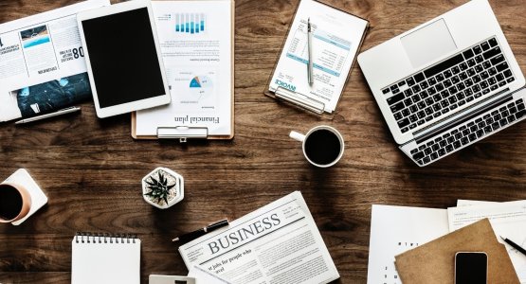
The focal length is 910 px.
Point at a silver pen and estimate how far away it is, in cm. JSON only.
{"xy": [310, 52], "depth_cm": 190.1}
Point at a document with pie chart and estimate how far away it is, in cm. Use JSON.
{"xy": [194, 89], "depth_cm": 192.5}
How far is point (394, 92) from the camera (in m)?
1.868
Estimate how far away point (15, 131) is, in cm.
194.9
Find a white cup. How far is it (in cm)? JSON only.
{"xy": [316, 150], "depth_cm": 186.8}
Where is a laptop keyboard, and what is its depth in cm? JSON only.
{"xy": [448, 85], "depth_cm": 185.8}
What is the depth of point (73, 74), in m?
1.935
